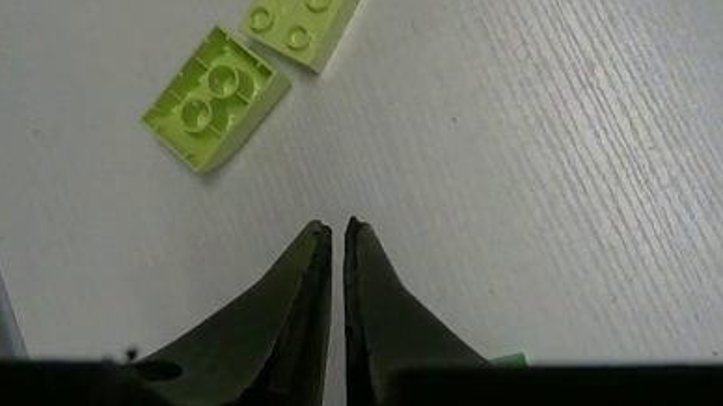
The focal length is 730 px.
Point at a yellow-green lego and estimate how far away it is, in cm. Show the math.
Location: (226, 90)
Opposite edges: (175, 153), (255, 53)
Size in pixels = √((255 − 175)² + (153 − 53)²) = 128 px
Real size ≈ 4.8 cm
Distance from the camera = focal length × real size / size in pixels = 730 × 4.8 / 128 = 27.4 cm
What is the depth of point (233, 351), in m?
0.084
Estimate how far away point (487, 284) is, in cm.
26.9
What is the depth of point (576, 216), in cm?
26.6
